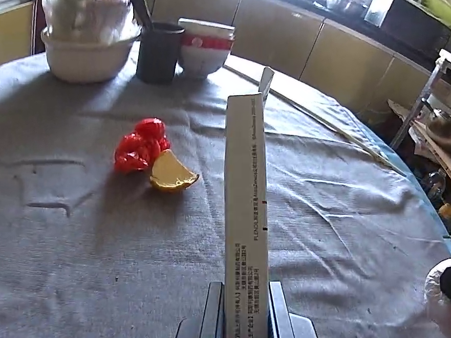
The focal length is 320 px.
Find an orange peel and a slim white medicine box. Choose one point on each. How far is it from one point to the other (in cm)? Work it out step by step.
Orange peel: pixel (173, 177), depth ≈ 34.0 cm
Slim white medicine box: pixel (245, 208), depth ≈ 11.4 cm
Gap across the image ≈ 8.4 cm
Depth gap = 34.0 - 11.4 = 22.6 cm
Straight-line distance = √(gap across the image² + depth gap²) = √(8.4² + 22.6²) = 24.1 cm
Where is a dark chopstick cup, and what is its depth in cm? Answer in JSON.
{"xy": [158, 57], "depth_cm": 49.9}
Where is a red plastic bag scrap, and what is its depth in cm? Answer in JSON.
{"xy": [138, 147], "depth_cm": 32.9}
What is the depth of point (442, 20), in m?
1.315
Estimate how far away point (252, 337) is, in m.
0.098
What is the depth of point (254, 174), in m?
0.118
